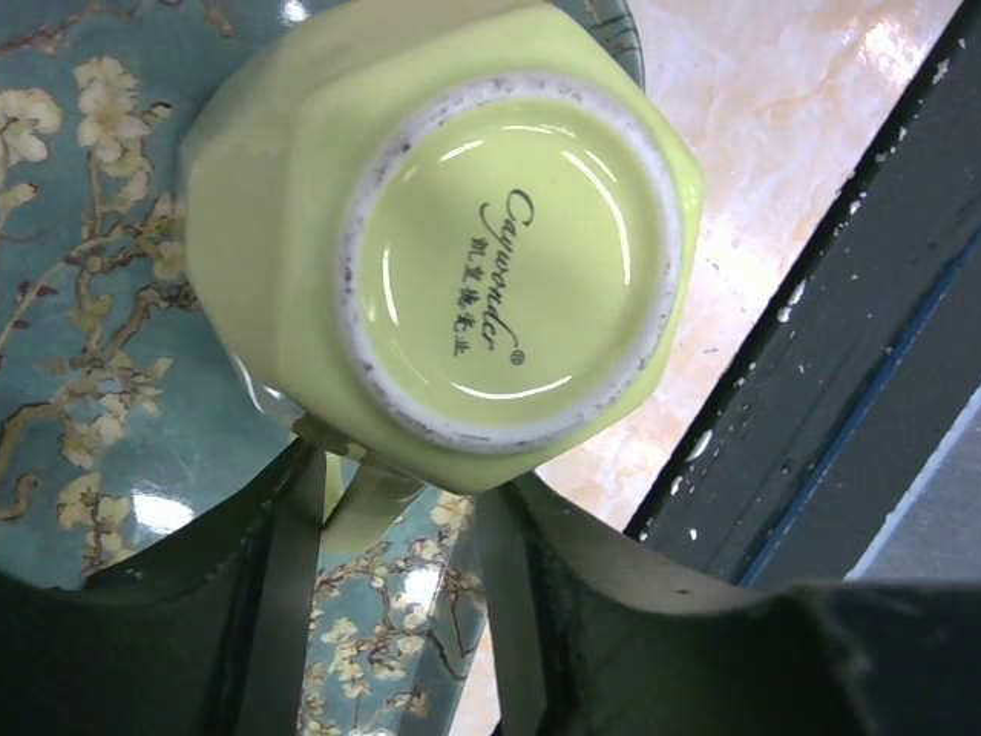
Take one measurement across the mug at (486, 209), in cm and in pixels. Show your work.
Physical size: about 6.1 cm
Edge pixels: (224, 346), (662, 118)
Apparent size = sqrt((662 - 224)^2 + (346 - 118)^2) = 494 px
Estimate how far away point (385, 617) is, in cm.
23.1
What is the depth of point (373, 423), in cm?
8.3
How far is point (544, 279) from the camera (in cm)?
8.0
